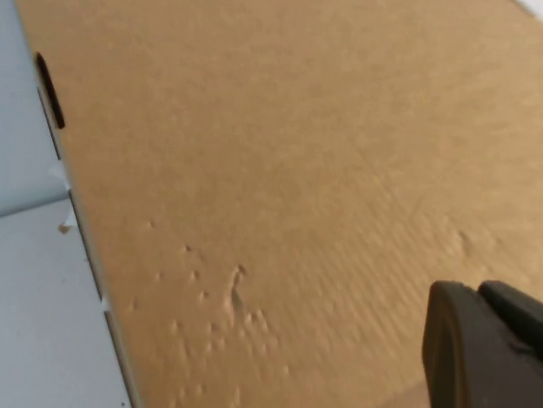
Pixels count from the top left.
Of pixel (145, 359) and the box at pixel (300, 168), the lower depth value goes to pixel (145, 359).
Of pixel (228, 45) and pixel (32, 163), the more remote from the camera is pixel (32, 163).
Pixel (62, 226) is at a depth of 511 mm.
Measured point to point, pixel (32, 163) and pixel (145, 359) are 333 mm apart.
